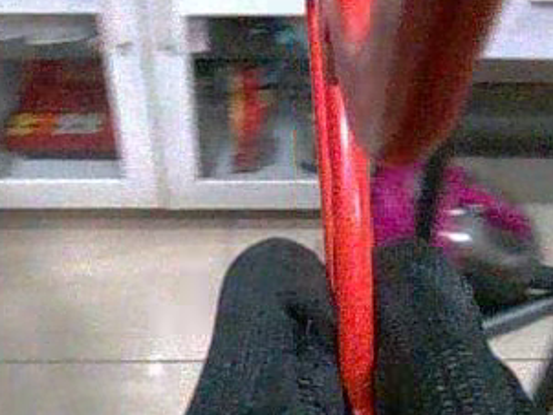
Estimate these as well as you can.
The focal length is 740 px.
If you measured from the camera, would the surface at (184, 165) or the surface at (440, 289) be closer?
The surface at (440, 289).
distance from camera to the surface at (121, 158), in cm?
123.3 centimetres.
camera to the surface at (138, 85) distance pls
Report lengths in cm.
113.2 centimetres.
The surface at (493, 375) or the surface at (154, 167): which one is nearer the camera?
The surface at (493, 375).
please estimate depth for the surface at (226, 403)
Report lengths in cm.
6.4 centimetres.
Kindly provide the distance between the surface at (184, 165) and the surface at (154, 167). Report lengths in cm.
4.8 centimetres.
